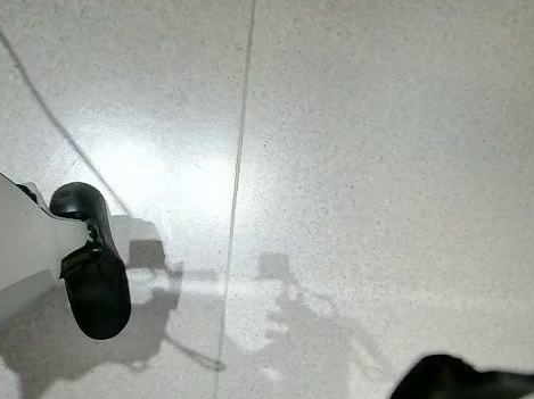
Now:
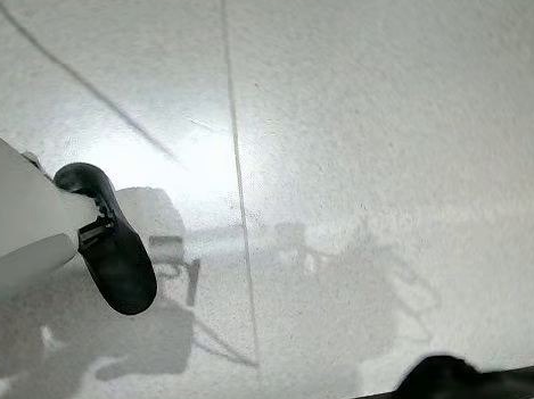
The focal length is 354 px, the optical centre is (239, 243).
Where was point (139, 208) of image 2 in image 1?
[129, 237]
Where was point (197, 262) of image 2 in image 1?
[175, 298]
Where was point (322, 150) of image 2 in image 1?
[314, 215]
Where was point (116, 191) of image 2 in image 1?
[111, 216]
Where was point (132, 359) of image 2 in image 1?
[91, 384]
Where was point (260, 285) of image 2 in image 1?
[231, 333]
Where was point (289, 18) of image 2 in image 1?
[305, 91]
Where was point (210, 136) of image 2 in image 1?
[211, 183]
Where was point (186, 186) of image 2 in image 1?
[179, 225]
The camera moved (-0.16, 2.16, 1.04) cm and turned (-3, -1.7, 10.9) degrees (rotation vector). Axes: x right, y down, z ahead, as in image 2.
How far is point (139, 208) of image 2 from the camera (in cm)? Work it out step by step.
In image 1: (129, 237)
Lens distortion: small
With the camera's turn undone = (129, 237) rotated by (3, 1.7, -10.9) degrees = (139, 238)
Shift in y = 238 - 208 = 30 px
Pixels from centre = 238 - 243 = -5 px
Depth = (focal length × move down - pixels from centre × move ahead) / shift = (354 × 2.16 - (-5) × 1.04) / 30 = (764.64 - (-5.2)) / 30 = 769.84 / 30 = 25.7 cm
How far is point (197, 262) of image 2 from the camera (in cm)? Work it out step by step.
In image 1: (175, 298)
Lens distortion: small
With the camera's turn undone = (175, 298) rotated by (3, 1.7, -10.9) degrees = (196, 289)
Shift in y = 289 - 262 = 27 px
Pixels from centre = 289 - 243 = 46 px
Depth = (focal length × move down - pixels from centre × move ahead) / shift = (354 × 2.16 - 46 × 1.04) / 27 = (764.64 - 47.84) / 27 = 716.8 / 27 = 26.5 cm
